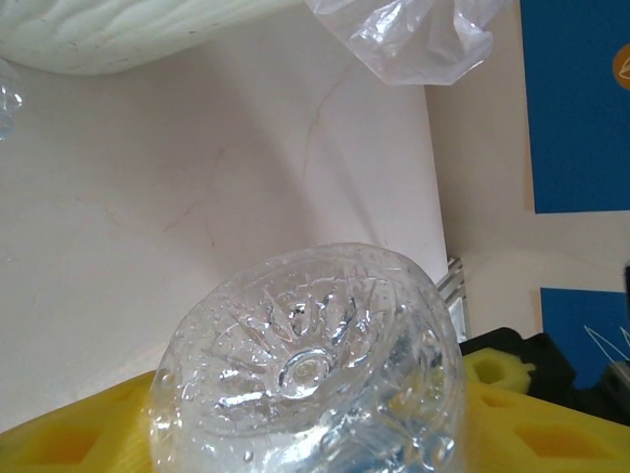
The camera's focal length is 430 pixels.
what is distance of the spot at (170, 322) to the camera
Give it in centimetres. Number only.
31.4
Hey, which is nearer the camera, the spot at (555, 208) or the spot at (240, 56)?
spot at (240, 56)
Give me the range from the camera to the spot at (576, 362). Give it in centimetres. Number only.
69.4
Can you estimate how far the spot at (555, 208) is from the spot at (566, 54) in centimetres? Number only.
21.5
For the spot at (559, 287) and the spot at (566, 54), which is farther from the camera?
spot at (559, 287)
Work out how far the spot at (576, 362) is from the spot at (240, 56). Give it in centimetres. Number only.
69.3
